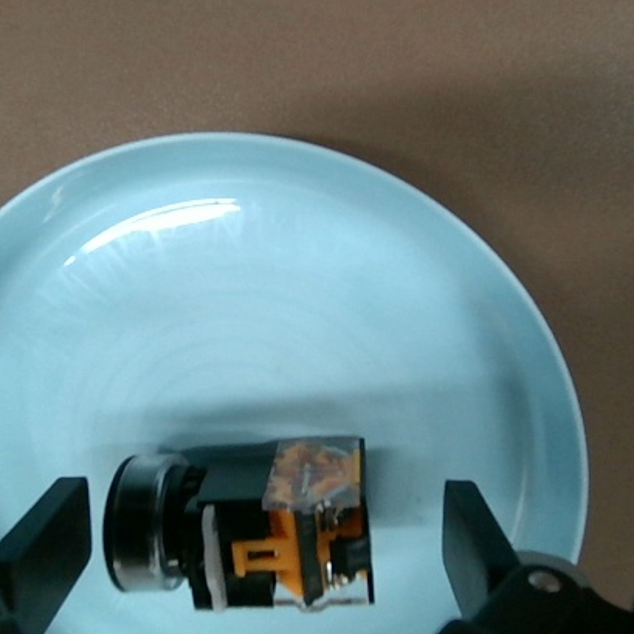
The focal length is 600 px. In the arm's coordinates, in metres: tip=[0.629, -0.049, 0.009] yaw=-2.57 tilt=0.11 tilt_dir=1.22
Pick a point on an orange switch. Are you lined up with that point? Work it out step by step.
Orange switch: at (253, 527)
Where the gripper would land: (266, 512)
Offset right in the image ≈ 0.000 m
Offset up in the image ≈ 0.008 m, ignoring height (the point only appears below the landing spot because of the viewpoint)
Image right, in the arm's axes = (cos(yaw), sin(yaw)) = (cos(-2.57), sin(-2.57)) = (-0.841, -0.541)
Image up, in the arm's axes = (-sin(yaw), cos(yaw)) = (0.541, -0.841)
Move = offset right × image right + offset up × image up = 0.000 × (-0.841, -0.541) + 0.008 × (0.541, -0.841) = (0.004, -0.007) m
New position = tip + move = (0.629, -0.049) + (0.004, -0.007) = (0.633, -0.056) m
Length of the move = √(0.004² + (-0.007)²) = 0.008 m
Lined up (within 0.02 m)? 0.008 < 0.02, so yes
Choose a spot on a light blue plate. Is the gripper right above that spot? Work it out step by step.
Light blue plate: at (268, 295)
Where the gripper would land: (266, 512)
Offset right in the image ≈ 0.001 m
Offset up in the image ≈ 0.059 m
Image right, in the arm's axes = (cos(yaw), sin(yaw)) = (cos(-2.57), sin(-2.57)) = (-0.841, -0.541)
Image up, in the arm's axes = (-sin(yaw), cos(yaw)) = (0.541, -0.841)
Move = offset right × image right + offset up × image up = 0.001 × (-0.841, -0.541) + 0.059 × (0.541, -0.841) = (0.031, -0.050) m
New position = tip + move = (0.629, -0.049) + (0.031, -0.050) = (0.660, -0.099) m
Length of the move = √(0.031² + (-0.050)²) = 0.059 m
Lined up (within 0.02 m)? 0.059 ≥ 0.02, so no
